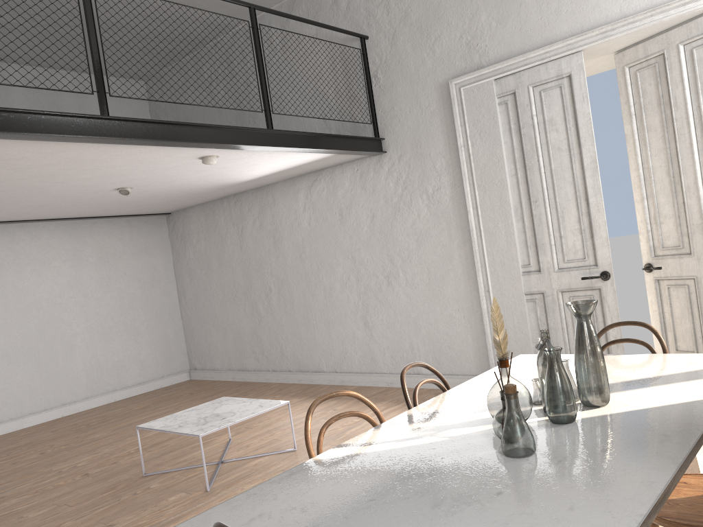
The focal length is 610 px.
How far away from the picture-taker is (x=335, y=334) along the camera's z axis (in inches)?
276

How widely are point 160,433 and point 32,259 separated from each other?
309 cm

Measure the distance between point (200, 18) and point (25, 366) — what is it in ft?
15.2

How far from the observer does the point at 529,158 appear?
5.29m

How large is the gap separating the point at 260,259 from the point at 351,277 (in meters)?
1.51

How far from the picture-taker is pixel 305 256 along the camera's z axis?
7178 millimetres

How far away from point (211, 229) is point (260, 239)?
101 cm

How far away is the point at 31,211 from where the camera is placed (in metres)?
6.75

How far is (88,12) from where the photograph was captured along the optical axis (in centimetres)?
398

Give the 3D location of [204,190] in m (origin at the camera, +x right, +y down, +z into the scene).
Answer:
(-1.71, -0.91, 7.09)

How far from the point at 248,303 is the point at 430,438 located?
6.06 m

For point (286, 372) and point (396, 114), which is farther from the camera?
point (286, 372)

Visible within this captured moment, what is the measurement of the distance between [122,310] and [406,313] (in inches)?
166

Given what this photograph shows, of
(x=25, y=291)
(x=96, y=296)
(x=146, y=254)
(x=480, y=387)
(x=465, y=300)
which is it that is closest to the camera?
(x=480, y=387)

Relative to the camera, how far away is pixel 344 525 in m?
1.54

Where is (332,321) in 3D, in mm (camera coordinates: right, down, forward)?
(-217, 608, 7013)

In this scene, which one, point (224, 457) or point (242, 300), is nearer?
point (224, 457)

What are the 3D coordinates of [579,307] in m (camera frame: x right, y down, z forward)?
(0.82, 0.14, 2.19)

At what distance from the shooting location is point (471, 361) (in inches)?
231

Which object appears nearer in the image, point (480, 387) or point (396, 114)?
point (480, 387)

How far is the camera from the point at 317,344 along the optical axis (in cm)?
721

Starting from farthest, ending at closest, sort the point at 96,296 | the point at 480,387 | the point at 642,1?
the point at 96,296, the point at 642,1, the point at 480,387

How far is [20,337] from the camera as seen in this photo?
24.0ft
